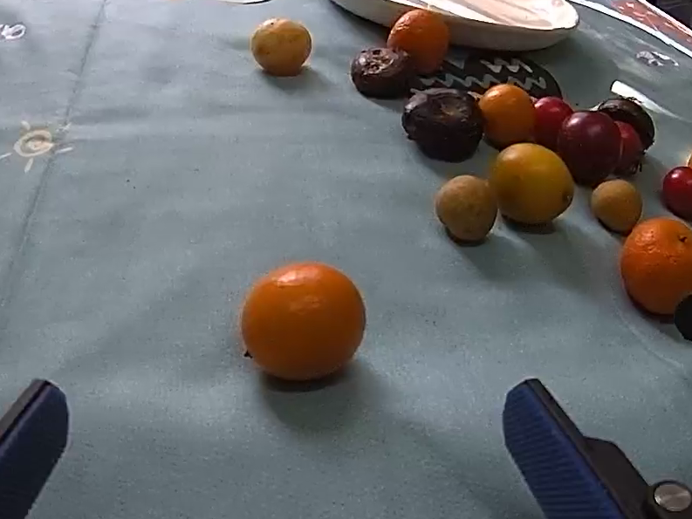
Q1. Would turning the camera right swing it toward or away from the white plate located at (493, 9)?
A1. toward

Q2. Would shoving the white plate located at (493, 9) leftward bring it closer to the middle of the picture?
A2. yes

